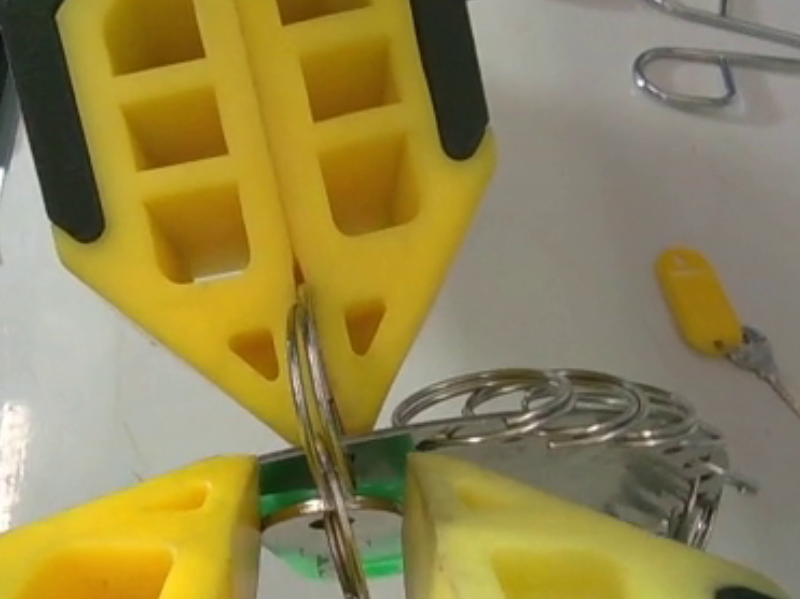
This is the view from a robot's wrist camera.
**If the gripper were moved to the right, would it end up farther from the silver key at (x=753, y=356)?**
No.

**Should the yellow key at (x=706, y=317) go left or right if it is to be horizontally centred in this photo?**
left

